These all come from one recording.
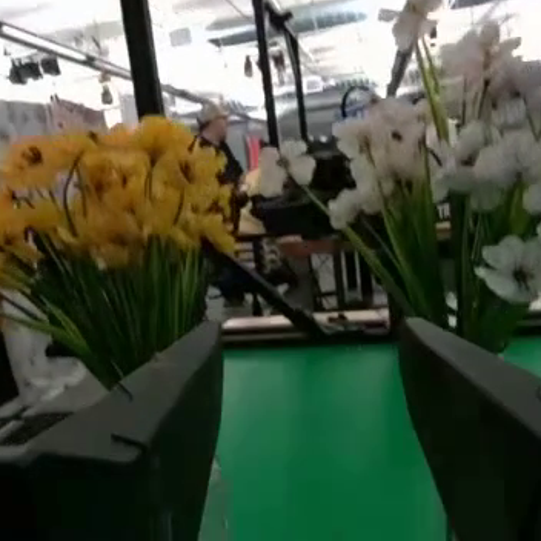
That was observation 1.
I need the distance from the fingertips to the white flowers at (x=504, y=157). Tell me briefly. About 200 millimetres.
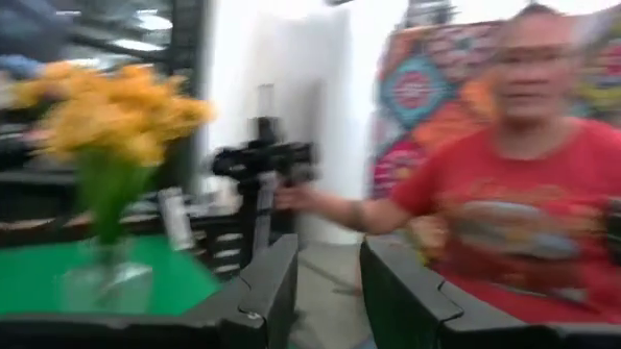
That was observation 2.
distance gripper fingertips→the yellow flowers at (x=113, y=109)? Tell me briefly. Distance is 229 millimetres.
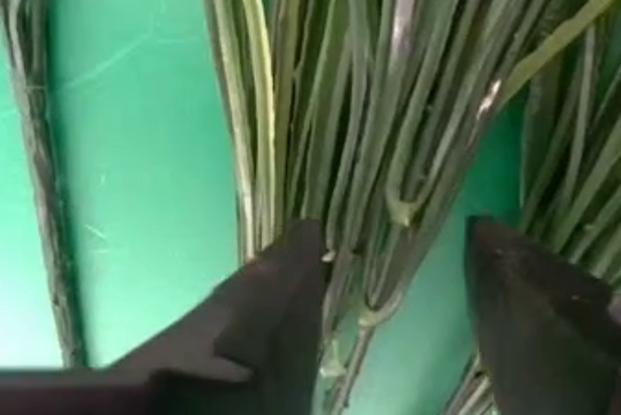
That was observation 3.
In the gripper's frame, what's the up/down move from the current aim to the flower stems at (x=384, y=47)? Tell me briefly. 32 millimetres up.
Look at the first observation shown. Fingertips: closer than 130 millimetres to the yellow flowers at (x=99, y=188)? No
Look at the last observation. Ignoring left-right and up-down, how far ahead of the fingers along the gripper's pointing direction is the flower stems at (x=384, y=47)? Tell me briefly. Around 14 millimetres forward.
